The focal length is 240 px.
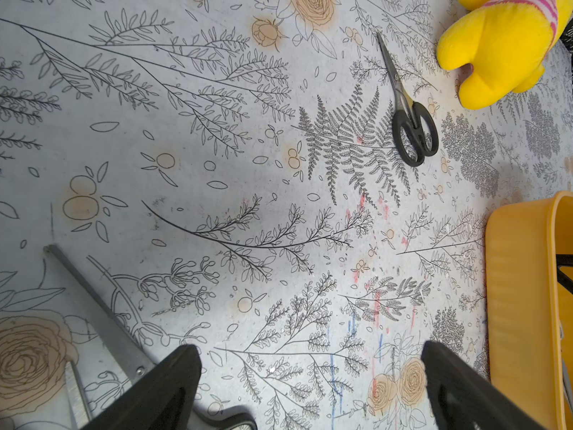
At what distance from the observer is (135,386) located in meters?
0.075

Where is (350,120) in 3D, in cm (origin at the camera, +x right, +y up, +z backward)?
(5.3, 7.2, -19.5)

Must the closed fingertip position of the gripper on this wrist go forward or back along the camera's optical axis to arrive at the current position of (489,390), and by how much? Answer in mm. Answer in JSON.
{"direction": "back", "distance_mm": 32}

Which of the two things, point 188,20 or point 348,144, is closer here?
point 188,20

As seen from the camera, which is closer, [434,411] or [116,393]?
[434,411]

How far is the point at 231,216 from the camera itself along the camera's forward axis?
0.496ft

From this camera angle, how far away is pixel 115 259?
126 mm

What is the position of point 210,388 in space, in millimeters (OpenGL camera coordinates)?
(-43, -92, -141)

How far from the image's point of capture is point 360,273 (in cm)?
19.1

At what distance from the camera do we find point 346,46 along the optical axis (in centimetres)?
19.7

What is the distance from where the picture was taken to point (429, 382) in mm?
85

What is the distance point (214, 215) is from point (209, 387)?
9.2cm

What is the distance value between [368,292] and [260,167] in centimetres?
12.7

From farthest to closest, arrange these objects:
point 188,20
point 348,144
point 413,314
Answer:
1. point 413,314
2. point 348,144
3. point 188,20

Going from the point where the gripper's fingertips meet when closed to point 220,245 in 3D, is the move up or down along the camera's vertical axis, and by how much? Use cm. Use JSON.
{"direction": "up", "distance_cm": 3.4}

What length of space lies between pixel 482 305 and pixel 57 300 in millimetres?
370

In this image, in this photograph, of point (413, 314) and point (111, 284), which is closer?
point (111, 284)

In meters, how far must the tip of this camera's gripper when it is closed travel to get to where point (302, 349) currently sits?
0.080

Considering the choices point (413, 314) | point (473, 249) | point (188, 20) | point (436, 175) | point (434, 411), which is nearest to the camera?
point (434, 411)

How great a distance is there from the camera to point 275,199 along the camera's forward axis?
0.538 ft

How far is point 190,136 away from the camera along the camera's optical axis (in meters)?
0.144

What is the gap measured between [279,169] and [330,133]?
0.054 meters

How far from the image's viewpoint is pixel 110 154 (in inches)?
5.03

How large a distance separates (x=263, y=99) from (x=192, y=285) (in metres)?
0.117

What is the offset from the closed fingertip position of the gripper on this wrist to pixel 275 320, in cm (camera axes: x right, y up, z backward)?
(-1.4, -1.4, -6.5)

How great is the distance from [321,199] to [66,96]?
0.147 m

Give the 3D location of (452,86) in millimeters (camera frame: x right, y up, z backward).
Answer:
(190, 137, -263)
